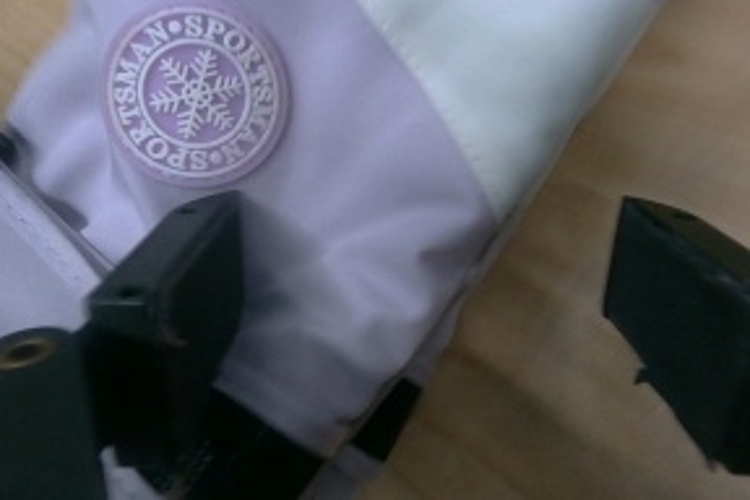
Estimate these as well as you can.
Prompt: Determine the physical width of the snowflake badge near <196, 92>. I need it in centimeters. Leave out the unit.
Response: 3.4

